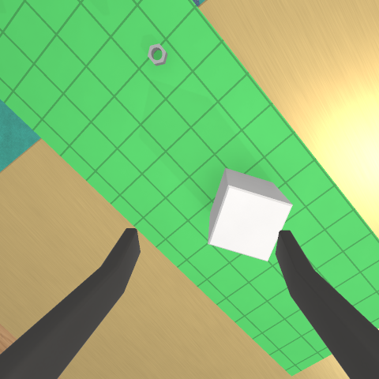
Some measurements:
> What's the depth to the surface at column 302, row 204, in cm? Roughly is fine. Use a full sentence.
The surface at column 302, row 204 lies at roughly 26 centimeters from the camera.
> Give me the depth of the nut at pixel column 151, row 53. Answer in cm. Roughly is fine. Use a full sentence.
From the viewpoint of this photo, the nut at pixel column 151, row 53 is 23 centimeters away.
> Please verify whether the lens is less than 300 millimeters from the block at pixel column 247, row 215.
Yes.
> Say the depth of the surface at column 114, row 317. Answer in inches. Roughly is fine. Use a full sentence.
In camera coordinates, the surface at column 114, row 317 has a depth of 13 inches.
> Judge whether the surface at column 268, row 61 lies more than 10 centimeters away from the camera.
Yes.
